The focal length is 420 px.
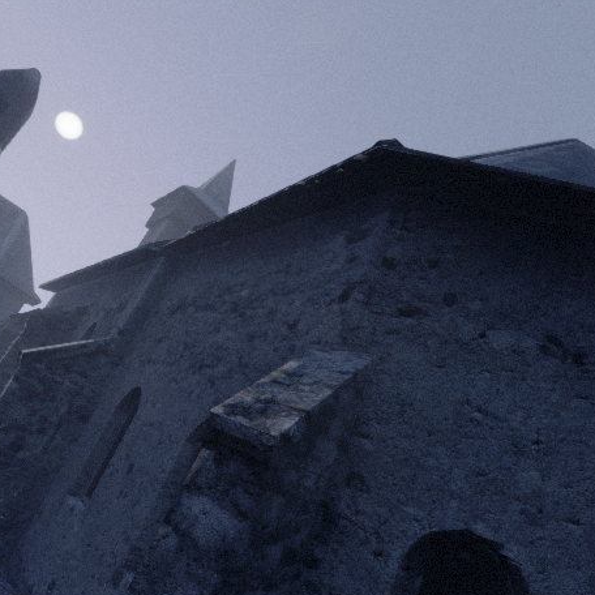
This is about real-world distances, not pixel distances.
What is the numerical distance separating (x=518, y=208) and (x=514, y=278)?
80cm

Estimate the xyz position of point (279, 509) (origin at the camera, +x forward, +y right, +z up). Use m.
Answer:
(2.91, -0.13, -1.56)

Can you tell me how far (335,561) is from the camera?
334 cm

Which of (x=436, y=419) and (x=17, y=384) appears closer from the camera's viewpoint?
(x=436, y=419)

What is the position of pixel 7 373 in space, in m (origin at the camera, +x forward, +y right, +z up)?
(10.71, -7.79, -2.06)

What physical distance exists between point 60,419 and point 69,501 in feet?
5.96

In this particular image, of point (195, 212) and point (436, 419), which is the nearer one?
point (436, 419)

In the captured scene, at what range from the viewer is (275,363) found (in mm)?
4769

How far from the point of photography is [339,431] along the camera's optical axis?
3.57 metres

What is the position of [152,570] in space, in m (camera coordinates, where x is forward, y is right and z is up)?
(2.61, -0.99, -1.85)

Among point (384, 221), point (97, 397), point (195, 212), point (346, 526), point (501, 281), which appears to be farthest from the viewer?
point (195, 212)

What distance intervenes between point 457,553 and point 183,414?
12.1ft

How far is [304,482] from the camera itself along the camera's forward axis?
318cm

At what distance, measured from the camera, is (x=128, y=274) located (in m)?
10.8

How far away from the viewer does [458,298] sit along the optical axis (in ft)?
14.3

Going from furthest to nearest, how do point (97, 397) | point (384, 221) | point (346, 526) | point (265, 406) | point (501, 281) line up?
1. point (97, 397)
2. point (384, 221)
3. point (501, 281)
4. point (346, 526)
5. point (265, 406)

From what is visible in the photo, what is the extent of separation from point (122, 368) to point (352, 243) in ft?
18.7

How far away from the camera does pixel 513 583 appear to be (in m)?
3.21

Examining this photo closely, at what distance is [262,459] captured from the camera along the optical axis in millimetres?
2725

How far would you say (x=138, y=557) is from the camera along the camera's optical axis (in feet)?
15.2

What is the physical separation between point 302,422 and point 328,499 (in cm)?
109

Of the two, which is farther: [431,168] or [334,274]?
[334,274]

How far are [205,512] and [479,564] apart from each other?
2.39 metres
